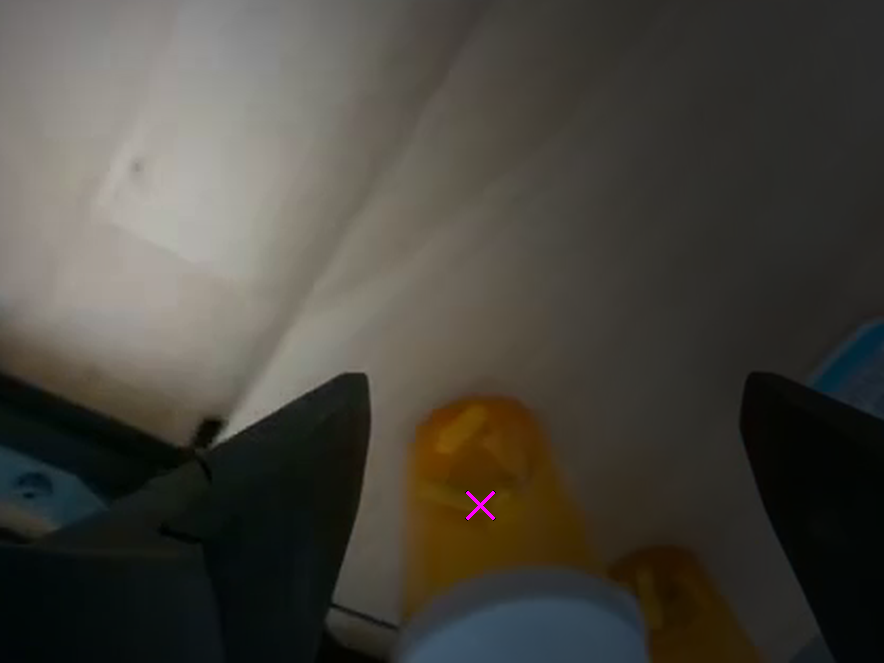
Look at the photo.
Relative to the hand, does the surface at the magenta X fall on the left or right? That's left.
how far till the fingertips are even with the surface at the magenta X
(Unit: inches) The surface at the magenta X: 0.7 in.
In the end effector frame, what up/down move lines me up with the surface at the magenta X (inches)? Move 1.3 in down.
